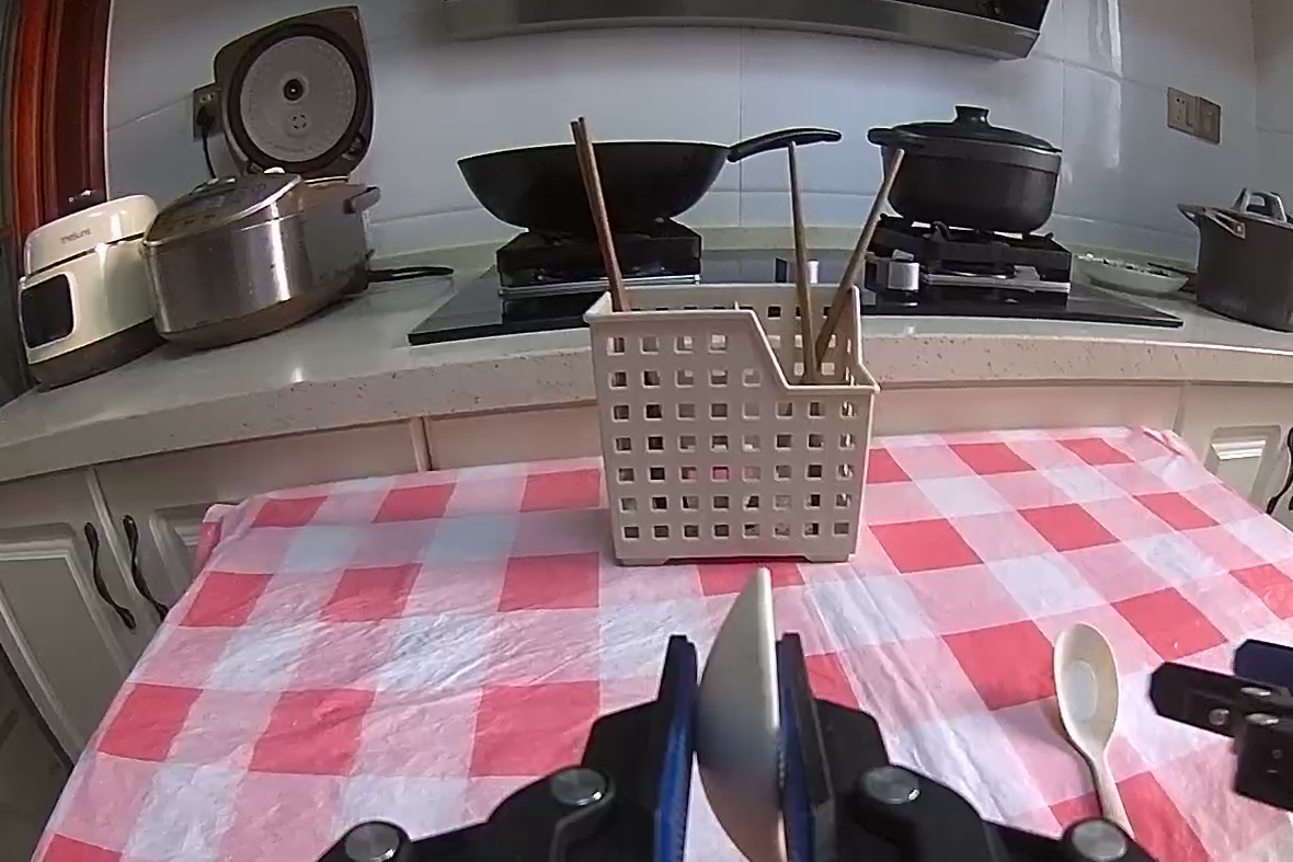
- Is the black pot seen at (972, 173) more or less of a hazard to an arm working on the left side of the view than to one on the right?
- less
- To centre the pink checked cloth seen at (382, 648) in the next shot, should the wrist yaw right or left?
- left
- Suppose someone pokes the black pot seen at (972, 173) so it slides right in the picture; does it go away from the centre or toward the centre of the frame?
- away from the centre
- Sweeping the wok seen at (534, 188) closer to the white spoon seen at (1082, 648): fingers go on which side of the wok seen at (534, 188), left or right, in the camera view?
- left
